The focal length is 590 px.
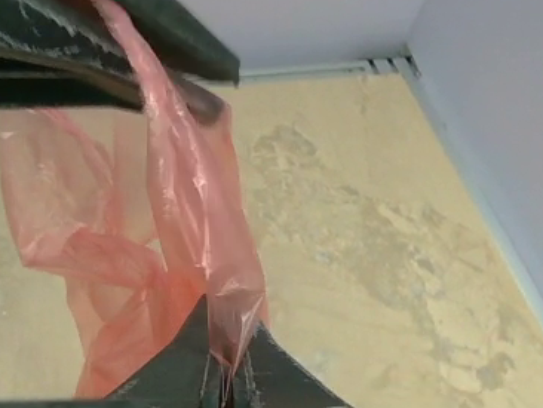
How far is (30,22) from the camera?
0.109 meters

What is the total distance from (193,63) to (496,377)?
0.530 meters

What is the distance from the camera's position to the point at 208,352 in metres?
0.101

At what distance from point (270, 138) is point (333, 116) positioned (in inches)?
3.63

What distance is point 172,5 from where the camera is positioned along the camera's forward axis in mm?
131

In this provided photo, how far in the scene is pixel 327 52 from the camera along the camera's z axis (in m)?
0.812

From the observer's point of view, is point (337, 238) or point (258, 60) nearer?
point (337, 238)

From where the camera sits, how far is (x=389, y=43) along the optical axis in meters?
0.837

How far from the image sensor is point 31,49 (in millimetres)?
110

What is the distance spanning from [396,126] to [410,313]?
25.4 cm

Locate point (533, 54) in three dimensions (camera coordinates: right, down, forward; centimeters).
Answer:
(27.5, -15.7, 63.9)

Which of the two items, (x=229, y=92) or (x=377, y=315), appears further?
(x=229, y=92)

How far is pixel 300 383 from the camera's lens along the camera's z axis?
8.7 centimetres

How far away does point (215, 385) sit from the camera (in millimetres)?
87

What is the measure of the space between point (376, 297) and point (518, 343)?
152 millimetres

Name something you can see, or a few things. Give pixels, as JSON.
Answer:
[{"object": "bag", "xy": [169, 190]}]

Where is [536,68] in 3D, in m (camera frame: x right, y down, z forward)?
(0.277, -0.141, 0.637)

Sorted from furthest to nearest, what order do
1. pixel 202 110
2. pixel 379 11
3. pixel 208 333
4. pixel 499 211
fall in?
pixel 379 11 → pixel 499 211 → pixel 202 110 → pixel 208 333
